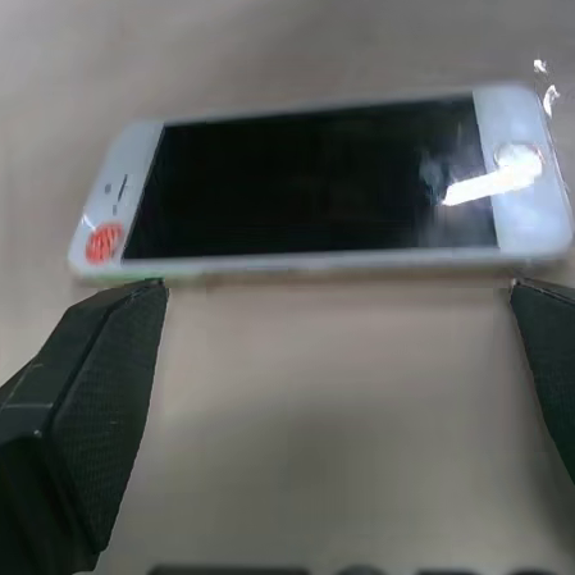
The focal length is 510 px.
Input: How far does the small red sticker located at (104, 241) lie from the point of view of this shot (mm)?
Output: approx. 126 millimeters
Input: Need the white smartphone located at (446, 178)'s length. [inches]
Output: approx. 4.6 inches
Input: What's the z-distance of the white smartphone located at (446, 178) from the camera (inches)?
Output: approx. 4.5 inches
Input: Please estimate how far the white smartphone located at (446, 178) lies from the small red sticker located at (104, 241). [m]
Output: approx. 0.084 meters
